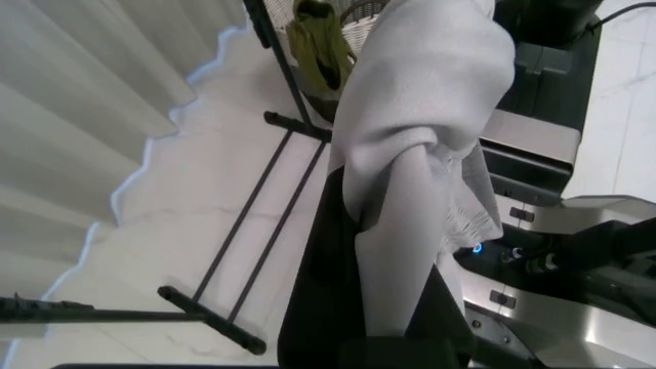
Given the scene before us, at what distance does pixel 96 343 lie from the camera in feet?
3.468

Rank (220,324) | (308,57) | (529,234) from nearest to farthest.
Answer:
(529,234) → (308,57) → (220,324)

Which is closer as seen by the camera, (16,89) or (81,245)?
(16,89)

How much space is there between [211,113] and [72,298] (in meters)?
0.827

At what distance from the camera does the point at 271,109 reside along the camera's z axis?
1.310m

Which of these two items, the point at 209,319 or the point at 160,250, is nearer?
the point at 209,319

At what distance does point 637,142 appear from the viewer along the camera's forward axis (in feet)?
3.285

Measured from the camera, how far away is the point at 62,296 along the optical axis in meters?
1.139

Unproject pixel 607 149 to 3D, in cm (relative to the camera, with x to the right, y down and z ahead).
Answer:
(86.4, -11.2, 100.6)

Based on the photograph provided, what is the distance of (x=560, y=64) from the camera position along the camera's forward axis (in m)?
0.463

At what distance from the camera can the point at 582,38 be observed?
0.472m

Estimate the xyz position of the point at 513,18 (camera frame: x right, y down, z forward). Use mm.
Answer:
(280, -249, 490)

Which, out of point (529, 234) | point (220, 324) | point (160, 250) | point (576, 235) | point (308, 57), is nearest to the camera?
point (576, 235)

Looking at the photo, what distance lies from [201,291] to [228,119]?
65.8 centimetres

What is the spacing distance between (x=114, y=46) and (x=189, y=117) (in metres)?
0.367

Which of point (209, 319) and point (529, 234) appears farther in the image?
point (209, 319)

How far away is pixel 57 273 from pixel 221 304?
0.612m

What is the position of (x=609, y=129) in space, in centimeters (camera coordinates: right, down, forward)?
(88.9, -17.6, 102.8)

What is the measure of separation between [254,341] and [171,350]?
279 mm

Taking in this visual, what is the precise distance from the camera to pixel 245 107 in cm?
133.7

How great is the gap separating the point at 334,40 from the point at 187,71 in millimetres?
873

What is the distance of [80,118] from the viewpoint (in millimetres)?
1041

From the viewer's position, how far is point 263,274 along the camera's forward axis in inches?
41.45
